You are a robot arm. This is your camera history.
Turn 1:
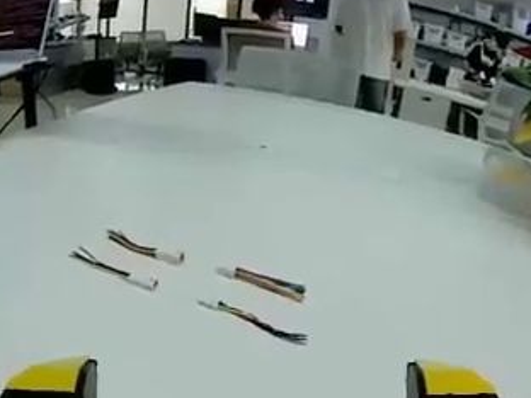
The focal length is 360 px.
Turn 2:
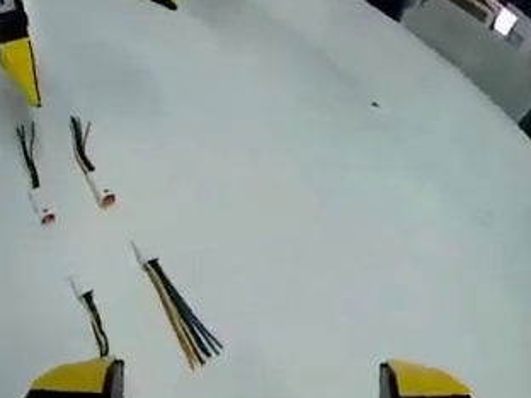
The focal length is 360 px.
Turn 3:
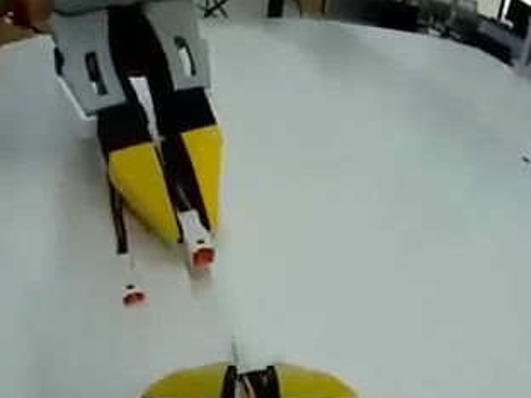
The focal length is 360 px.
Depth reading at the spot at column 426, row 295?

Approximately 177 mm

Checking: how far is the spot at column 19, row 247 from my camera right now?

Approximately 162 mm

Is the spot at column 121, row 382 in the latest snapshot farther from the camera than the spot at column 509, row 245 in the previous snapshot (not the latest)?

No

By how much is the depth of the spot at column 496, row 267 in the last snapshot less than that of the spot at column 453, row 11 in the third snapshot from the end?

4562 mm

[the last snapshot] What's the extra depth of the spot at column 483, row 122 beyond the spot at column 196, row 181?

Approximately 223 mm

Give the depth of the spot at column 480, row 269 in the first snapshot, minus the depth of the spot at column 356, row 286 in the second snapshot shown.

120 mm

